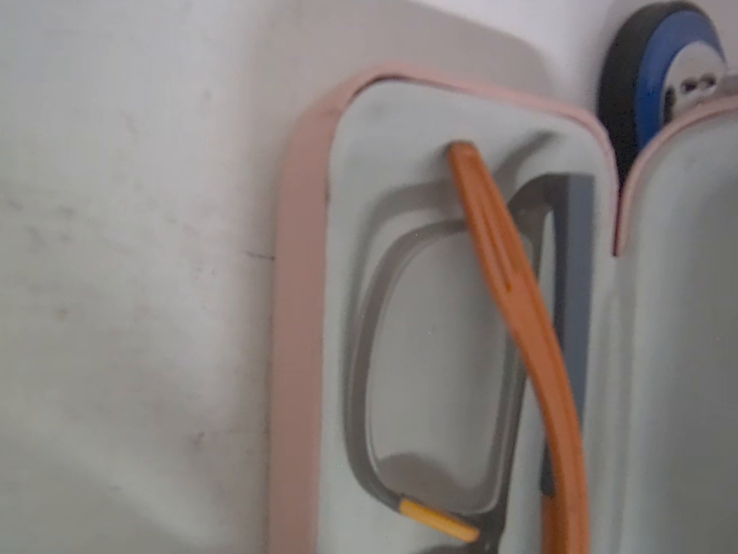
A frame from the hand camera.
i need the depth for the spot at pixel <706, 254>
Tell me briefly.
Roughly 11.0 cm.
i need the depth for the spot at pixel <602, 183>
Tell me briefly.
Roughly 11.9 cm.
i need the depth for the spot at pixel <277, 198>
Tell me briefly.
Roughly 9.1 cm.
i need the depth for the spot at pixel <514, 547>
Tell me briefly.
Roughly 11.7 cm.
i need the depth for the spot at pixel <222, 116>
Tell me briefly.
Roughly 8.5 cm.
